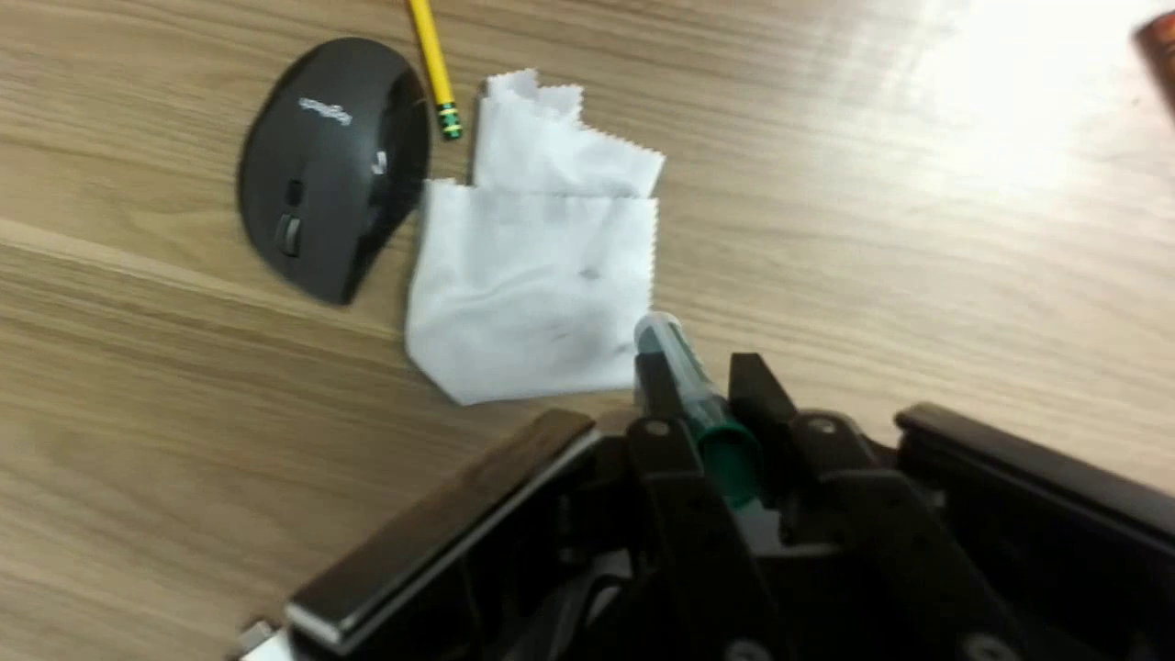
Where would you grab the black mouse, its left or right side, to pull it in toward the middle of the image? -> Right
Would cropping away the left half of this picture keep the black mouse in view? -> No
